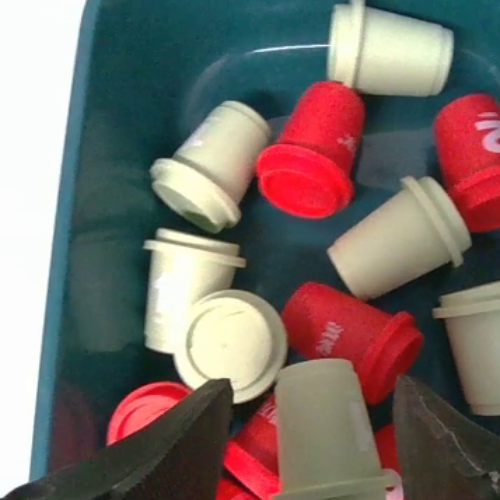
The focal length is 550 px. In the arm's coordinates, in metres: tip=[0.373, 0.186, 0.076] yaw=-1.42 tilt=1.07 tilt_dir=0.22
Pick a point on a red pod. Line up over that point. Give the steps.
Red pod: pixel (303, 171)
Where the gripper would land: (298, 398)
Error right in the picture ≈ 0.000 m
Error up in the picture ≈ 0.079 m
Picture right, in the arm's axes = (cos(yaw), sin(yaw)) = (cos(-1.42), sin(-1.42)) = (0.150, -0.989)
Picture up, in the arm's axes = (-sin(yaw), cos(yaw)) = (0.989, 0.150)
Move = error right * picture right + error up * picture up = 0.000 * (0.150, -0.989) + 0.079 * (0.989, 0.150) = (0.078, 0.012) m
Target = tip + move = (0.373, 0.186) + (0.078, 0.012) = (0.451, 0.198) m
Length of the move = sqrt(0.078^2 + 0.012^2) = 0.079 m
Already lined up (within 0.02 m)? 0.079 >= 0.02, so no
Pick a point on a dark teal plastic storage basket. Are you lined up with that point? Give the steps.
Dark teal plastic storage basket: pixel (163, 52)
Where the gripper would land: (298, 398)
Error right in the picture ≈ -0.054 m
Error up in the picture ≈ 0.130 m
Picture right, in the arm's axes = (cos(yaw), sin(yaw)) = (cos(-1.42), sin(-1.42)) = (0.150, -0.989)
Picture up, in the arm's axes = (-sin(yaw), cos(yaw)) = (0.989, 0.150)
Move = error right * picture right + error up * picture up = -0.054 * (0.150, -0.989) + 0.130 * (0.989, 0.150) = (0.120, 0.073) m
Target = tip + move = (0.373, 0.186) + (0.120, 0.073) = (0.493, 0.259) m
Length of the move = sqrt(0.120^2 + 0.073^2) = 0.140 m
Lined up (within 0.02 m)? 0.140 >= 0.02, so no
